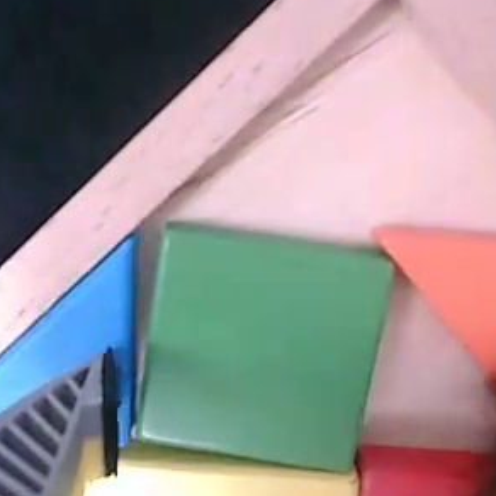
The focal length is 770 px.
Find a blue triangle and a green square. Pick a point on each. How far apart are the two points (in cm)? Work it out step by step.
Blue triangle: pixel (90, 321), depth ~ 12.3 cm
Green square: pixel (264, 321), depth ~ 12.1 cm
Gap in the image plane ~ 2.7 cm
Depth gap = 12.3 - 12.1 = 0.2 cm
Straight-line distance = sqrt(gap in the image plane**2 + depth gap**2) = sqrt(2.7**2 + 0.2**2) = 2.7 cm
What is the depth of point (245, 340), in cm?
12.2
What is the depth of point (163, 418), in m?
0.13
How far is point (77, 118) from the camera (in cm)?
11.7
